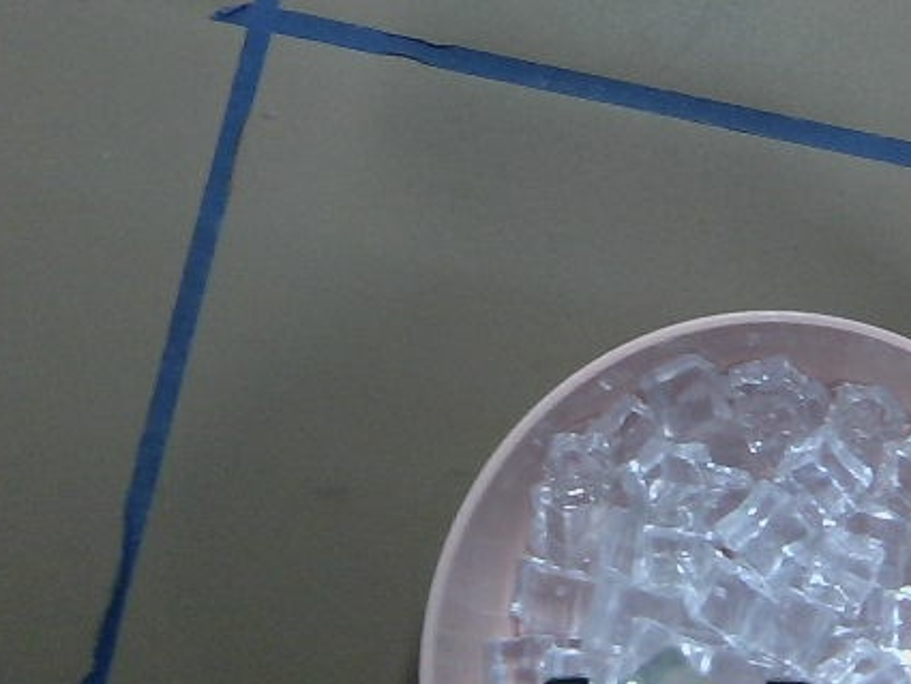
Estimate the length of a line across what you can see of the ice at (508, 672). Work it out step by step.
Physical span: about 1.8 cm
Endpoints: (487, 672), (541, 672)
Span in pixels = 541 - 487 = 54 px
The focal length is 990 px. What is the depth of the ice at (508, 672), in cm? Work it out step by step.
Depth = focal length * physical span / span in pixels = 990 * 1.8 / 54 = 33.0 cm
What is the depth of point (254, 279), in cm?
38.1
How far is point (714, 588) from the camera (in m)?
0.31
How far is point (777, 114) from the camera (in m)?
0.39
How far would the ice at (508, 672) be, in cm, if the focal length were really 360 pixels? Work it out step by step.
Depth = focal length * physical span / span in pixels = 360 * 1.8 / 54 = 12.0 cm
